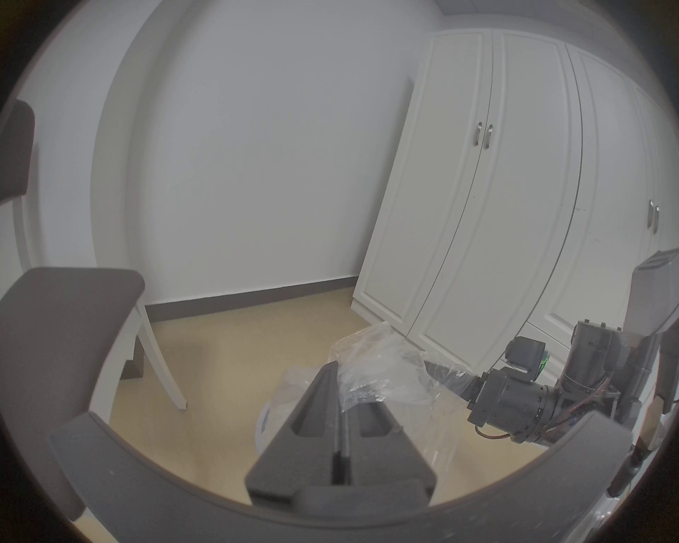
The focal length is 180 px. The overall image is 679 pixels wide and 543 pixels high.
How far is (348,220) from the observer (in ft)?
3.52

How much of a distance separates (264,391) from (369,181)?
45.46 inches

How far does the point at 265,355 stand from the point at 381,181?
1164mm

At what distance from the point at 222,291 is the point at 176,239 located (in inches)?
12.43

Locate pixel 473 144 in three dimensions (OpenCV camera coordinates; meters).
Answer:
(0.541, -0.514, 0.535)

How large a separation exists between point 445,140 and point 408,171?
0.731 ft

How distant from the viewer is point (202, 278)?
0.67 metres

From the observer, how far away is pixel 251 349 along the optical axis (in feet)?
2.17

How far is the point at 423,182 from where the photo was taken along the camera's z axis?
2.380 feet

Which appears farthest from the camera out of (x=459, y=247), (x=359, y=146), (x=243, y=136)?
(x=359, y=146)

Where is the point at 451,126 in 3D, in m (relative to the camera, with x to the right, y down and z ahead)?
(0.488, -0.633, 0.579)

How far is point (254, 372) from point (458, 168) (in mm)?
1117

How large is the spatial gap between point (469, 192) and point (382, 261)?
1.686ft

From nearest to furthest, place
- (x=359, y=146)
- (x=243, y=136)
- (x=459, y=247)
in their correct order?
1. (x=243, y=136)
2. (x=459, y=247)
3. (x=359, y=146)

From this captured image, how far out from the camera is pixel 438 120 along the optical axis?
2.008 feet

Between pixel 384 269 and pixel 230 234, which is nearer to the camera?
pixel 230 234

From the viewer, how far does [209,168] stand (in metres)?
0.51

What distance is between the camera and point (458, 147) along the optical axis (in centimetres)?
58.3

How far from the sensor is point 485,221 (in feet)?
1.85

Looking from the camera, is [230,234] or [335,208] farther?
[335,208]

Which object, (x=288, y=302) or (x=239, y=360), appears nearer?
(x=239, y=360)

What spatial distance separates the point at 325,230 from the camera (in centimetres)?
99.7

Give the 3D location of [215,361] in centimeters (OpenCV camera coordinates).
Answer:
(-45.1, 32.6, 55.0)
